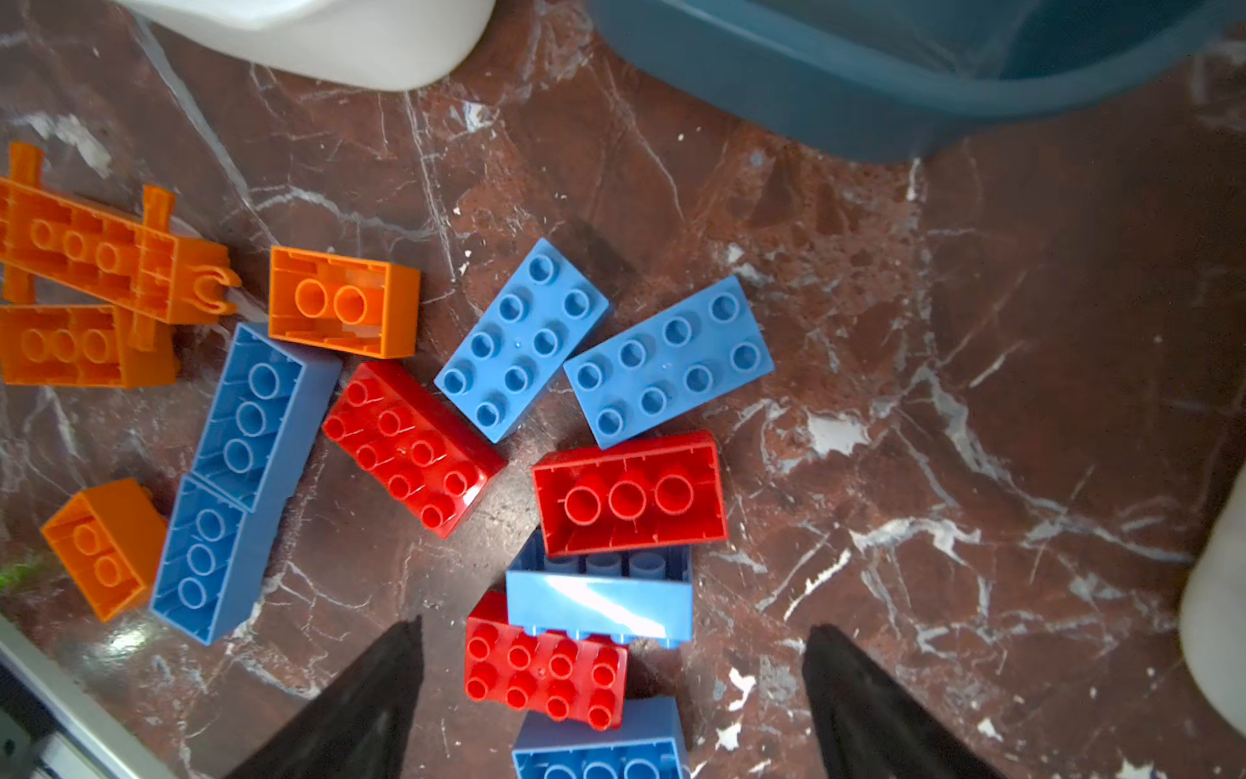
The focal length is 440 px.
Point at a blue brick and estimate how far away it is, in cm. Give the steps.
Pixel: (547, 306)
Edge pixels: (464, 414), (577, 270)
Apparent size = √((577 - 464)² + (414 - 270)²) = 183 px
Physical size ≈ 6.4 cm
Distance from the camera = focal length · physical size / apparent size = 440 · 6.4 / 183 = 15.4 cm
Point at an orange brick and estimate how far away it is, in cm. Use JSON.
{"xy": [344, 304], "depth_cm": 16.2}
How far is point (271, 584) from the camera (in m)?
0.207
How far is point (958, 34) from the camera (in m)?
0.135
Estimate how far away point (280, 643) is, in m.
0.211
